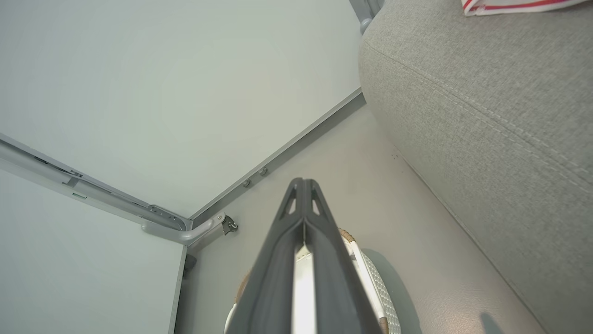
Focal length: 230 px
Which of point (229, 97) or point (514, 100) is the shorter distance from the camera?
Point (514, 100).

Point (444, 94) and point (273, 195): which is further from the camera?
Point (273, 195).

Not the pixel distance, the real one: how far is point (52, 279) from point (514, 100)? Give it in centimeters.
88.1 cm.

